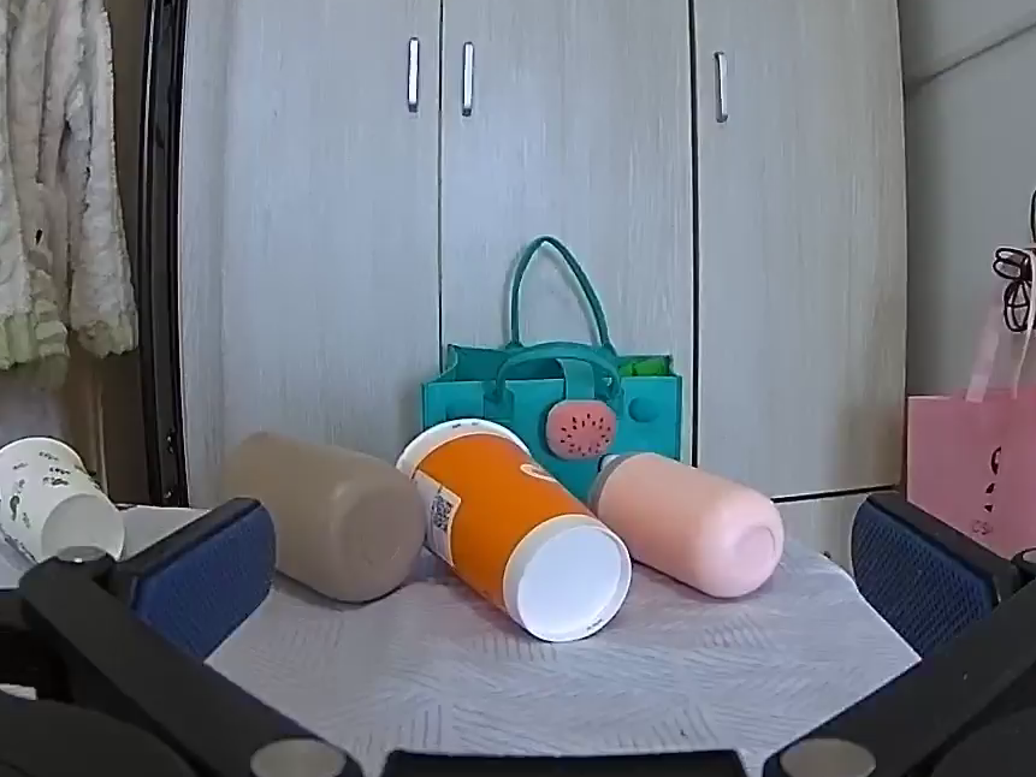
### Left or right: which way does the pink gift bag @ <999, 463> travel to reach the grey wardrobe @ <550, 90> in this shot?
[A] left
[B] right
[A] left

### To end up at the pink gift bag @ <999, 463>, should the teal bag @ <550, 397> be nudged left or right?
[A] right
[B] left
[A] right

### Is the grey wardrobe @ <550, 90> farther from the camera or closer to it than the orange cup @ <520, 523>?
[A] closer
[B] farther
[B] farther

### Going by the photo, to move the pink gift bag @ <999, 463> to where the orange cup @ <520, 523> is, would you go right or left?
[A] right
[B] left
[B] left

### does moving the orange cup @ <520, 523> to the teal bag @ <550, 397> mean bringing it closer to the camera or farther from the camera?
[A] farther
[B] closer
[A] farther

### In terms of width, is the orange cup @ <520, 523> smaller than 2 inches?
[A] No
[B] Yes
[A] No

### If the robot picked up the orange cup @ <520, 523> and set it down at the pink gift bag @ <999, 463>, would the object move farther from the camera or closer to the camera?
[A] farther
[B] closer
[A] farther

